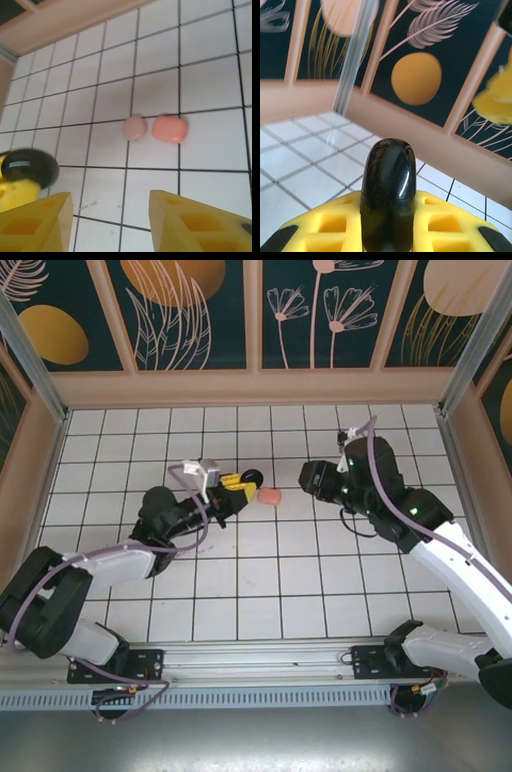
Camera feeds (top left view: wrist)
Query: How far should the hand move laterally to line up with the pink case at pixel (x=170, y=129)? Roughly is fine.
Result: Right by 11 centimeters.
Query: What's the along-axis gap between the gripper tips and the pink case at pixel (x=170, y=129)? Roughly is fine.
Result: Approx. 26 centimeters.
